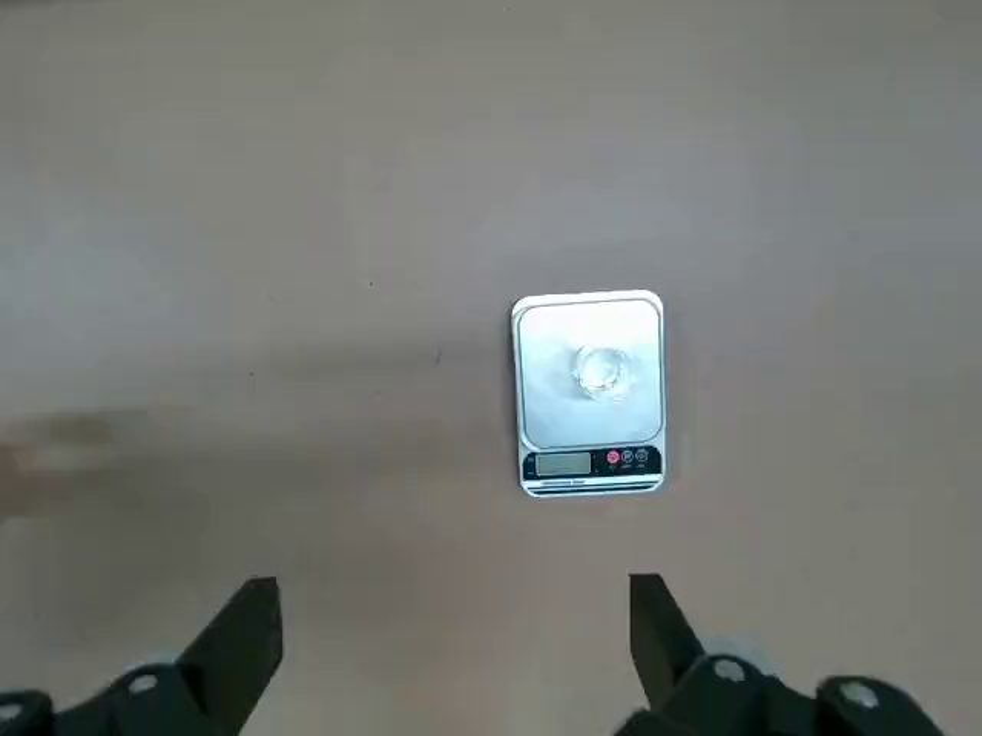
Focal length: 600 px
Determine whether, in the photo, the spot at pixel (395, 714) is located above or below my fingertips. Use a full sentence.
The spot at pixel (395, 714) appears below the fingertips in the photo.
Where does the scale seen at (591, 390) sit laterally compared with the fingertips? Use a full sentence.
Relative to the jaws, the side-to-side position of the scale seen at (591, 390) is 0.102 m right.
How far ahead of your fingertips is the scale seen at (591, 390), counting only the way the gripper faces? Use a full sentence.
Along the gripper's pointing direction, the scale seen at (591, 390) lies ahead of the fingertips by 0.418 m.
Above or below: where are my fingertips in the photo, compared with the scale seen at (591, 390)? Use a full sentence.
The fingertips appear below the scale seen at (591, 390) in the photo.
